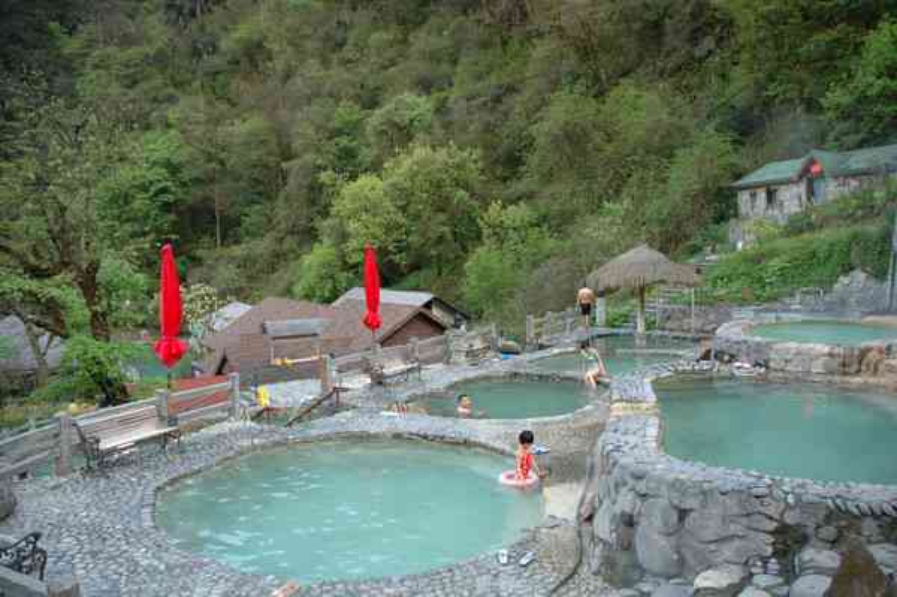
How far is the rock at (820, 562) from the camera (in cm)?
600.4
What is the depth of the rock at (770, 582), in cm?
607.0
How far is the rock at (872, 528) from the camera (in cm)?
598.0
